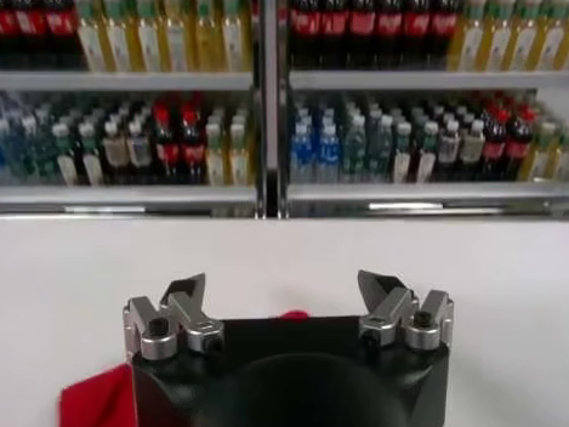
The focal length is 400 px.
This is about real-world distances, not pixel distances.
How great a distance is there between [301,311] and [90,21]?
1052mm

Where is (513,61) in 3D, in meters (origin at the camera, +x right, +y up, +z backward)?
(0.621, 0.412, -1.078)

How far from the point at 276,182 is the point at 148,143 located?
381mm

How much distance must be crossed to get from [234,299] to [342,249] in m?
0.097

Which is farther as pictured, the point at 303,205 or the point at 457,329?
the point at 303,205

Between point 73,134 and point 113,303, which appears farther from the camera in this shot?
point 73,134

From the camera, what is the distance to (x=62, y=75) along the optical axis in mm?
1048

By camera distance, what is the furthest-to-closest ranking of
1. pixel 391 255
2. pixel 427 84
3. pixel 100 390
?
pixel 427 84
pixel 391 255
pixel 100 390

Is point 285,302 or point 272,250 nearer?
point 285,302

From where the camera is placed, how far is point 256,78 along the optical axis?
3.249ft

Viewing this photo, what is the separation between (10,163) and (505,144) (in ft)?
4.744

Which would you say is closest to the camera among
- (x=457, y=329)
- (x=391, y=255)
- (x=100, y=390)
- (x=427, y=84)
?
(x=100, y=390)

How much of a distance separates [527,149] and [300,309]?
3.898 ft

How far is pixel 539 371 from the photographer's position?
22.6 centimetres

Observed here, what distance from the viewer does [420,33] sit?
104.1cm

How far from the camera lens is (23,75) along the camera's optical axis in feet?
3.434

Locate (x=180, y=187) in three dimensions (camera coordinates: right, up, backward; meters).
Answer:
(-0.314, 0.078, -1.220)

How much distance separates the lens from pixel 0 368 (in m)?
0.229

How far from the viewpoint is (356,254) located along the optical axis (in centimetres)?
31.7

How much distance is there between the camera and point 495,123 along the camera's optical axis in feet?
3.805

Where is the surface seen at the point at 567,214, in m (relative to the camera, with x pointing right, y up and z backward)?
(0.865, -0.002, -1.205)

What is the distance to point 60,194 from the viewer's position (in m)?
1.165

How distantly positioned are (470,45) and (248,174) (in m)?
0.701
